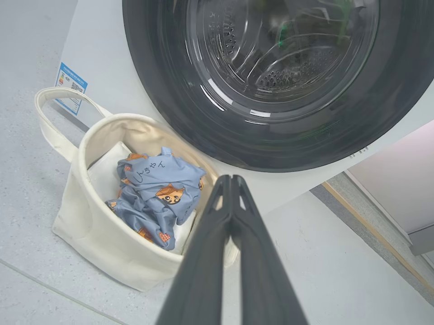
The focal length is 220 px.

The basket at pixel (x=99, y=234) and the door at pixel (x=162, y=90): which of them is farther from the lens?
the door

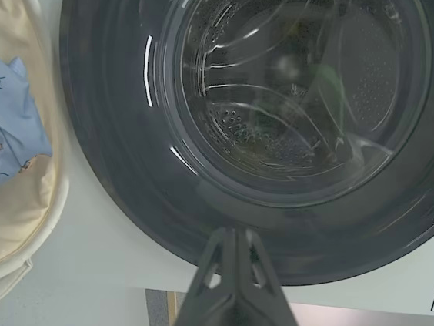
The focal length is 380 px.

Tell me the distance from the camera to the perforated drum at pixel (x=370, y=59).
429 millimetres

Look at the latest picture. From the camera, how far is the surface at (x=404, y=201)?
421 millimetres

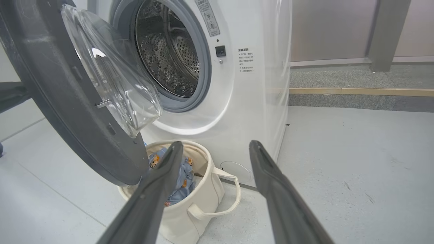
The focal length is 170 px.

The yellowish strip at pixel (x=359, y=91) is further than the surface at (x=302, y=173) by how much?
215 millimetres

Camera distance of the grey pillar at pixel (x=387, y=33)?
830 millimetres

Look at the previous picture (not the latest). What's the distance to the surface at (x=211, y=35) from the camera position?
464 millimetres

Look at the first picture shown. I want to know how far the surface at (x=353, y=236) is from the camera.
1367 millimetres

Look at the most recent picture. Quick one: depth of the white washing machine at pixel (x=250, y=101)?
399 millimetres

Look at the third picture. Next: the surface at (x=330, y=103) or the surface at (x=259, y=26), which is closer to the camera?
the surface at (x=259, y=26)

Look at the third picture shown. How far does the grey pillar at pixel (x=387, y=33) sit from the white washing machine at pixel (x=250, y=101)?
1019 millimetres

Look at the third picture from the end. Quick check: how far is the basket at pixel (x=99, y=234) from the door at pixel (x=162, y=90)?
273 millimetres

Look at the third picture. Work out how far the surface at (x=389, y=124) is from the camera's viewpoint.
749 millimetres

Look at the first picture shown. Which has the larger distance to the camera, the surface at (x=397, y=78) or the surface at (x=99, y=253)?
the surface at (x=99, y=253)

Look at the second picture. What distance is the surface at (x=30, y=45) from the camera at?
459 millimetres

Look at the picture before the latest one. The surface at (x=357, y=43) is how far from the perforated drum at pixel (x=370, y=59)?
24 millimetres

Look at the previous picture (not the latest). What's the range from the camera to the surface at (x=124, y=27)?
437 millimetres

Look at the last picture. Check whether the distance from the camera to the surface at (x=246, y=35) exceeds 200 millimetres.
yes

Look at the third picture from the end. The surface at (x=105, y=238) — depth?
367 millimetres

